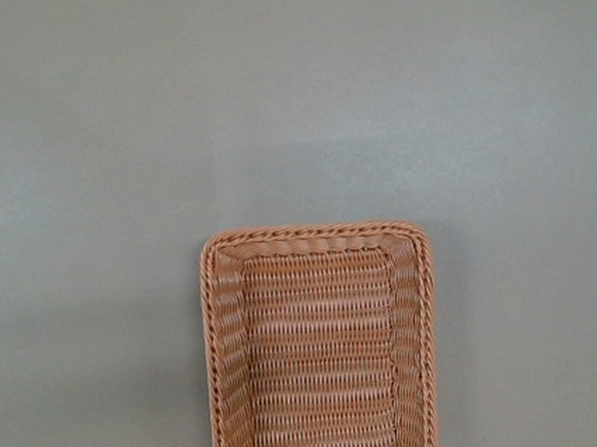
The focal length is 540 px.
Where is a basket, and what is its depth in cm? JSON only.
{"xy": [318, 310], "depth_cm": 62.9}
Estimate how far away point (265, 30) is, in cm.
60.4
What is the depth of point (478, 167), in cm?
62.2
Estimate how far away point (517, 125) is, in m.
0.618
